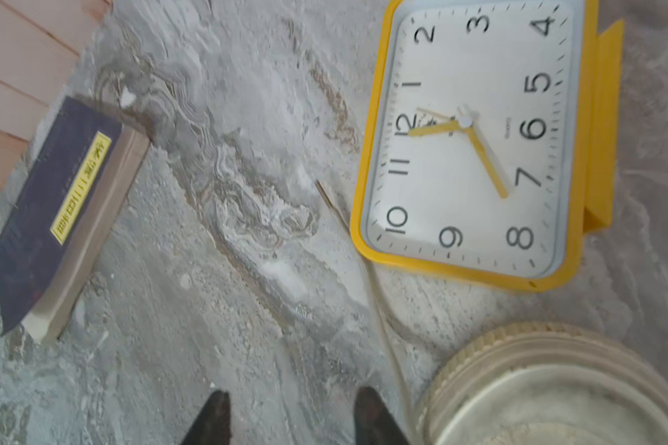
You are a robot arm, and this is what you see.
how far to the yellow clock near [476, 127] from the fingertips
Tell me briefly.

Looks like 15.2 centimetres.

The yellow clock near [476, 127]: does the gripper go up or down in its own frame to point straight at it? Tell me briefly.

Move up.

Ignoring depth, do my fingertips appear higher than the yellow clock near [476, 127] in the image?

No.

